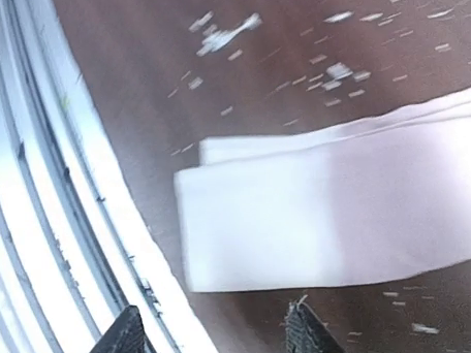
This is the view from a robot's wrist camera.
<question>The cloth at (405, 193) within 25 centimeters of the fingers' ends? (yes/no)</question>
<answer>Yes</answer>
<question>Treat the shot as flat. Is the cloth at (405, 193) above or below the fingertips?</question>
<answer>Above</answer>
